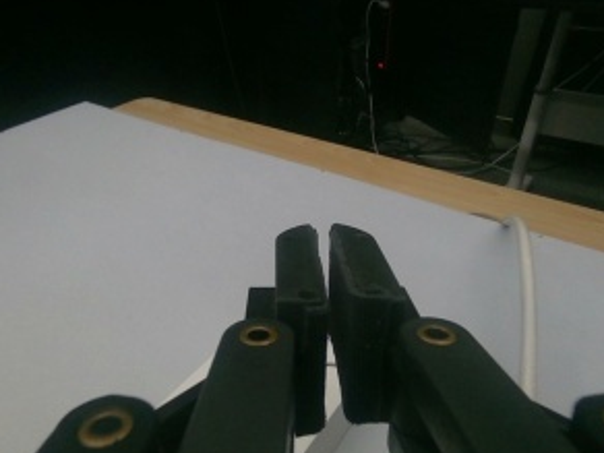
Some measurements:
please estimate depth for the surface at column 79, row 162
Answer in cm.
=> About 47 centimeters
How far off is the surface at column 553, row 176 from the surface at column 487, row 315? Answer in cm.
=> About 172 centimeters
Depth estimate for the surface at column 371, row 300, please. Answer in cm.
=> About 8 centimeters
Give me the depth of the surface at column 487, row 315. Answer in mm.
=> About 296 millimeters
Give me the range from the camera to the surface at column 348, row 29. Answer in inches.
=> About 71 inches
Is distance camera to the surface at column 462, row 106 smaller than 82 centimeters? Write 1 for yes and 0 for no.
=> 0
